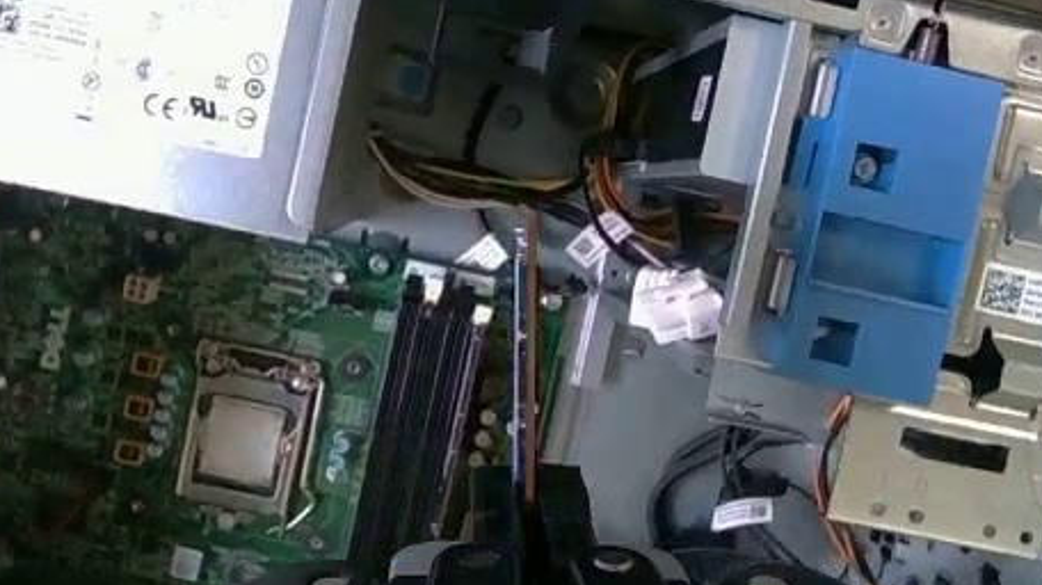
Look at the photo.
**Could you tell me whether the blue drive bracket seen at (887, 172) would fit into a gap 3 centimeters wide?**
nope

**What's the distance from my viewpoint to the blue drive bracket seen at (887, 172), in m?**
0.219 meters

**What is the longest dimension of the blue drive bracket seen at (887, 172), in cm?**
8.1 centimeters

